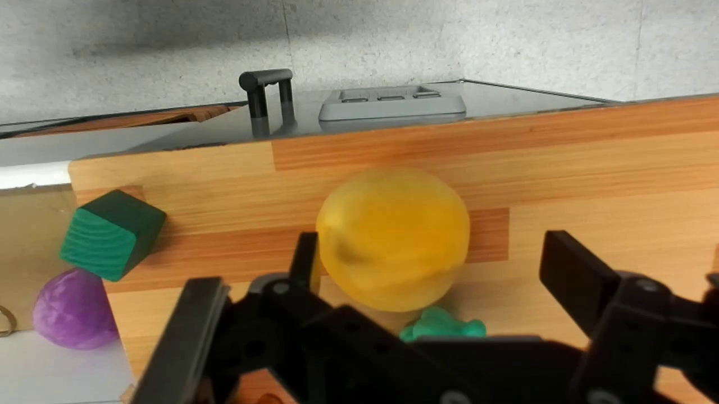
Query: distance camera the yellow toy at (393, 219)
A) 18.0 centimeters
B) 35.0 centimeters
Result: A
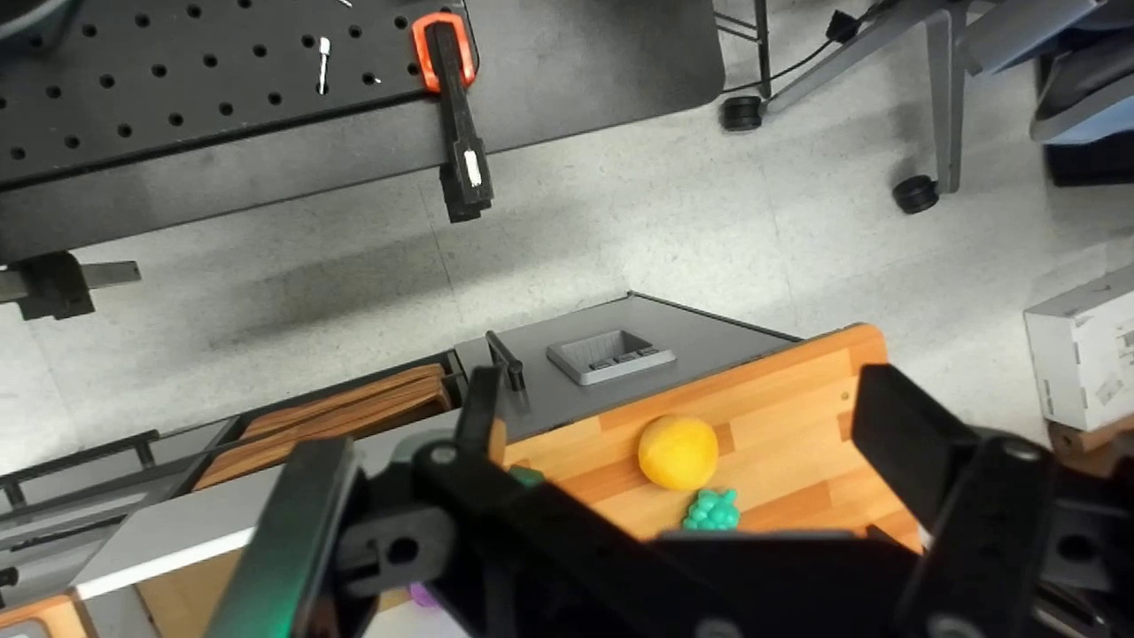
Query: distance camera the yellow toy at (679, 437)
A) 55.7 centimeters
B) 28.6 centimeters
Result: A
